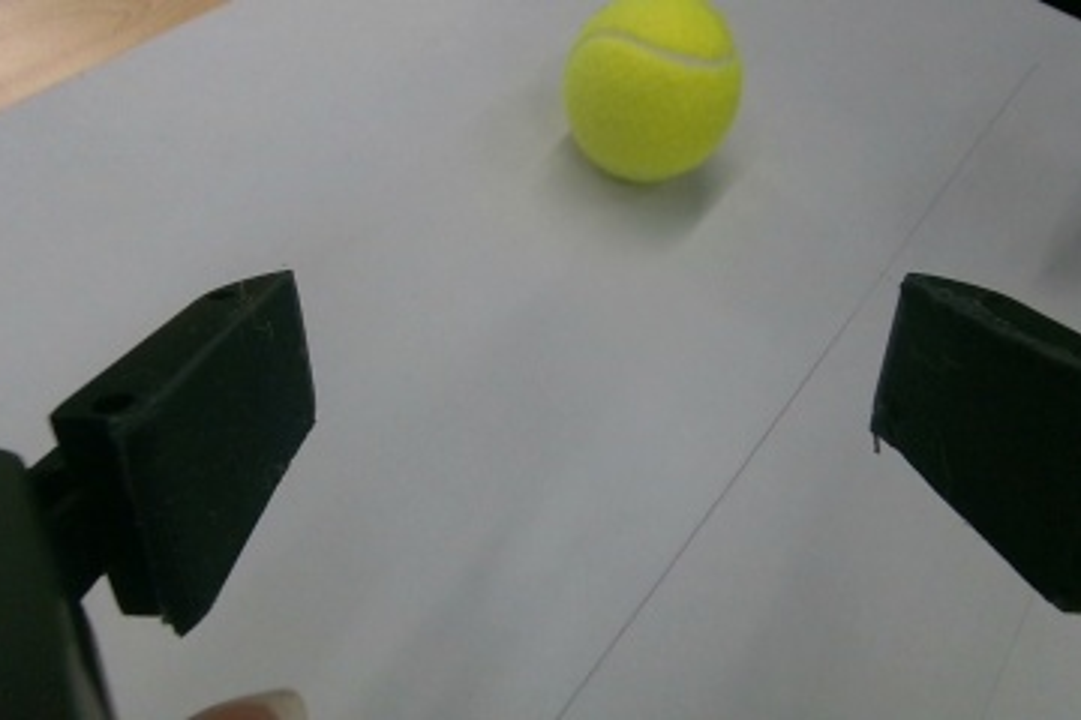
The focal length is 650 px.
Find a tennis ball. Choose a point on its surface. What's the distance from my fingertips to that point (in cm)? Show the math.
Where the fingertips would meet: at (581, 332), depth ≈ 10.8 cm
Tennis ball: at (653, 88), depth ≈ 21.8 cm
Forward = object depth - fingertip depth = 21.8 - 10.8 = 11.0 cm
Right of the fingertips ≈ 2.9 cm
Down from the fingertips ≈ -8.7 cm
Distance = √(forward² + right² + down²) = √(11.0² + 2.9² + (-8.7)²) = 14.3 cm
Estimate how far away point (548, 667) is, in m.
0.18
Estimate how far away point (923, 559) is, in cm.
20.5
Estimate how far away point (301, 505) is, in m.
0.19
